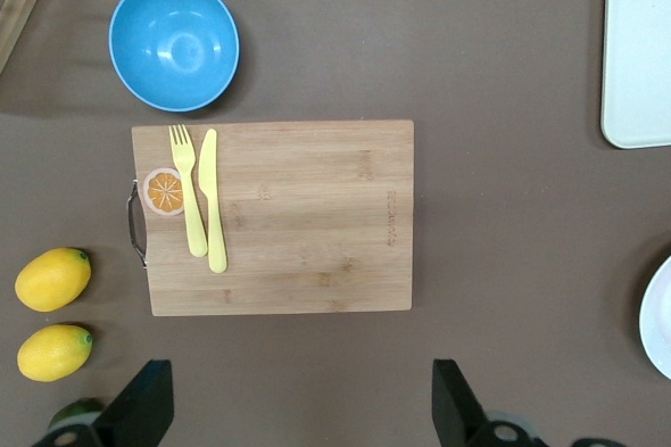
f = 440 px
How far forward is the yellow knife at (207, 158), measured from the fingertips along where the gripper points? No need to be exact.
Around 36 cm to go.
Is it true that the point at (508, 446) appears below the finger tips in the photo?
Yes.
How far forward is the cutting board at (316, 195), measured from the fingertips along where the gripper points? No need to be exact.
Around 37 cm to go.
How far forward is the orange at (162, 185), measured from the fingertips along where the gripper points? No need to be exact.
Around 36 cm to go.
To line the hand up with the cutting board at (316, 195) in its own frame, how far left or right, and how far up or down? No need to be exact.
Move 1 cm left and 4 cm up.
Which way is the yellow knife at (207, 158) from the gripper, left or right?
I'm going with left.
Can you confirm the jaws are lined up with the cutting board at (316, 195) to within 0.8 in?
no
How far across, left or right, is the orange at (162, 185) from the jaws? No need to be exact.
19 cm left, approximately.
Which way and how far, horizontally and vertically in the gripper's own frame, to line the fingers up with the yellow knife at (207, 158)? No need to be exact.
Shift 13 cm left and 8 cm up.
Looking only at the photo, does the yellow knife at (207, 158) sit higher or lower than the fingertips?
The yellow knife at (207, 158) is higher in the photo.
